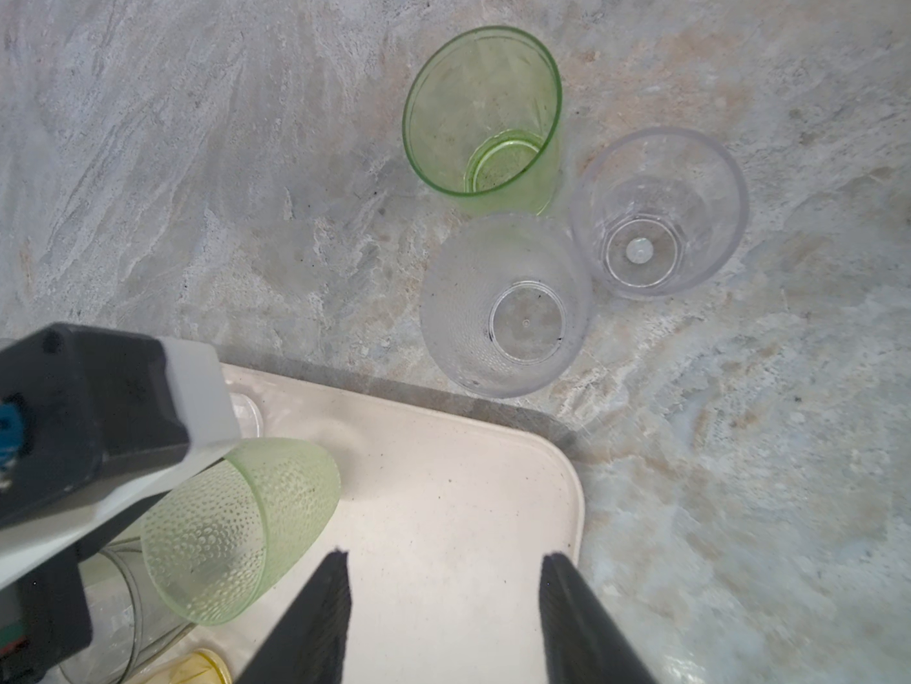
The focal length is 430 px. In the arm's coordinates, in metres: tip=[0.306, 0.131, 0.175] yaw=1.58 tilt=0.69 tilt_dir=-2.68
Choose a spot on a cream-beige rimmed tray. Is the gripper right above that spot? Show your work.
Cream-beige rimmed tray: at (459, 492)
Where the gripper would land: (539, 464)
Gap right in the image ~ -0.048 m
Gap up in the image ~ -0.018 m
Image right, in the arm's axes = (cos(yaw), sin(yaw)) = (cos(1.58), sin(1.58)) = (-0.009, 1.000)
Image up, in the arm's axes = (-sin(yaw), cos(yaw)) = (-1.000, -0.009)
Move = gap right * image right + gap up * image up = -0.048 * (-0.009, 1.000) + (-0.018) * (-1.000, -0.009) = (0.018, -0.048) m
Target = tip + move = (0.306, 0.131) + (0.018, -0.048) = (0.324, 0.083) m
Length of the move = sqrt(0.018**2 + (-0.048)**2) = 0.051 m
Lined up (within 0.02 m)? 0.051 >= 0.02, so no
